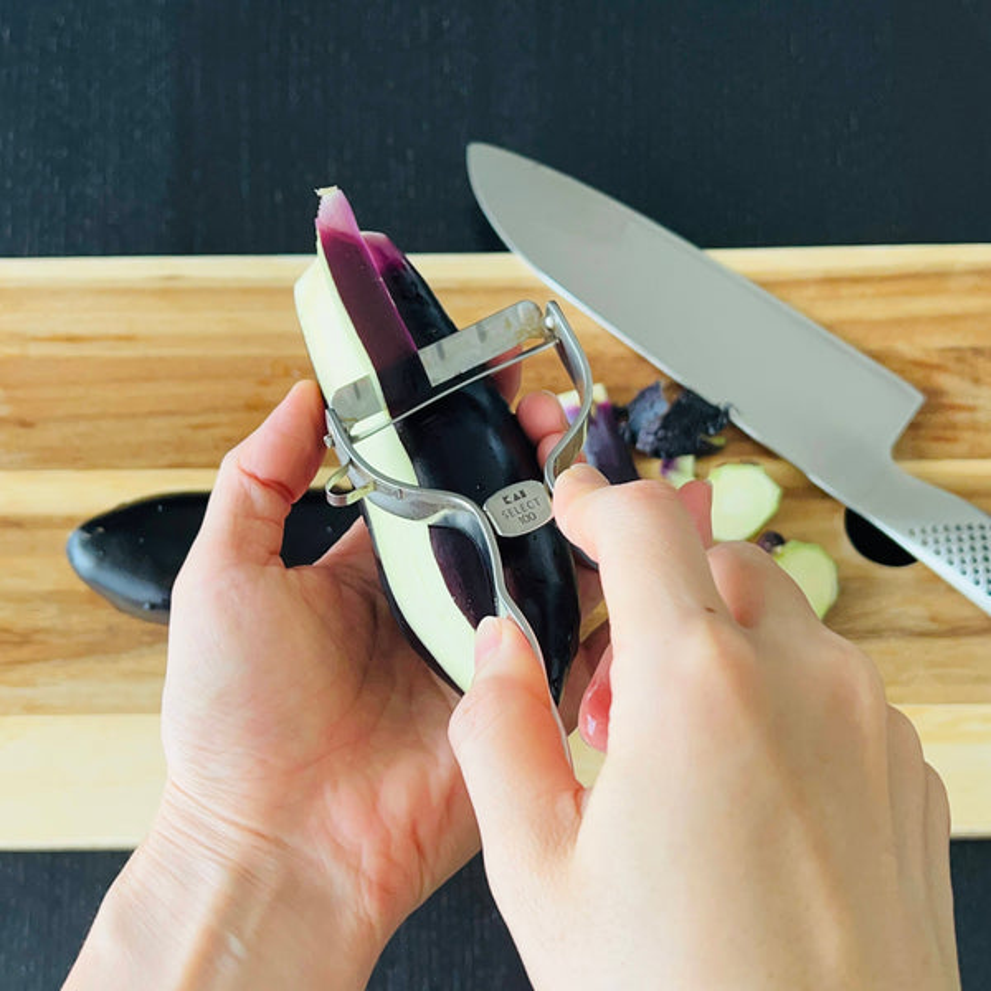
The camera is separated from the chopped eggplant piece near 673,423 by 539 mm.
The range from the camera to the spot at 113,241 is 591 mm.
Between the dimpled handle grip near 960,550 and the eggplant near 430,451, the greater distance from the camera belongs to the dimpled handle grip.
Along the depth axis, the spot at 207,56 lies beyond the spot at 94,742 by 94 mm.
